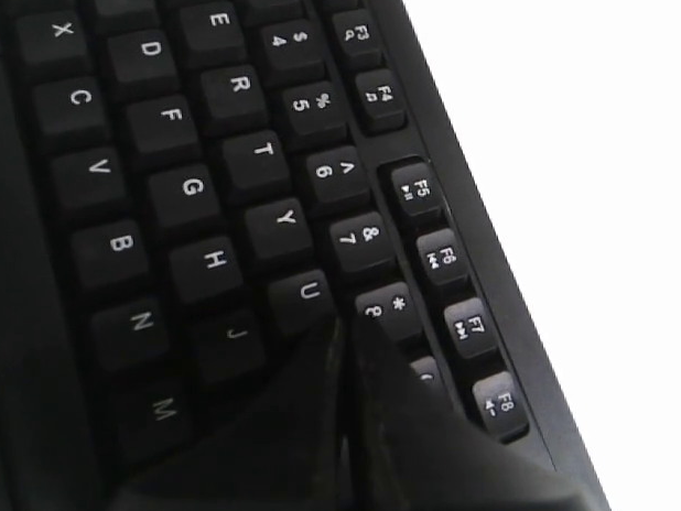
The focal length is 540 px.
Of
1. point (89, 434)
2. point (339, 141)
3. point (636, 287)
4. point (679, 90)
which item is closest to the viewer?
point (89, 434)

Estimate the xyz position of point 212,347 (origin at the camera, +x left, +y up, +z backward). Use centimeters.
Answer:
(2.9, -2.1, -12.3)

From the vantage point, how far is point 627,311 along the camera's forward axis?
0.172 m

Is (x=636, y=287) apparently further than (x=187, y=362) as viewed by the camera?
Yes

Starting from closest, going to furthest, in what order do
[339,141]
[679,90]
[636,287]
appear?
[339,141] < [636,287] < [679,90]

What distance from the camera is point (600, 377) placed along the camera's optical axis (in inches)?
6.51

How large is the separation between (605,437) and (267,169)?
124mm

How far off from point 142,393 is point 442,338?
0.070m

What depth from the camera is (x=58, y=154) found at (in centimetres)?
12.8

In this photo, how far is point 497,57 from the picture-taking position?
0.182 meters

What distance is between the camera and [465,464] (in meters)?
0.063

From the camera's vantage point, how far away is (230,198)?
0.438ft

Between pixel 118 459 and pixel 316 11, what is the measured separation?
0.402 ft

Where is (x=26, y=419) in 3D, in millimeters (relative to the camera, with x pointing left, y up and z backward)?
(64, -33, -114)

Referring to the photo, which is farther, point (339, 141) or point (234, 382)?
point (339, 141)

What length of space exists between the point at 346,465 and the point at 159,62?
107 millimetres

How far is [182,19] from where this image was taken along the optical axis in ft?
0.456

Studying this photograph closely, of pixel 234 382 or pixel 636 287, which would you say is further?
pixel 636 287

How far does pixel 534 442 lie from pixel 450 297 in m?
0.040

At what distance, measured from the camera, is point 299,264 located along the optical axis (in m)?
0.134

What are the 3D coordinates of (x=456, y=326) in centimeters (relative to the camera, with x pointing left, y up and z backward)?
(-2.9, -1.8, -13.5)

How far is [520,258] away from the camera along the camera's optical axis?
0.167 meters

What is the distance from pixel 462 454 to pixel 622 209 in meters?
0.144
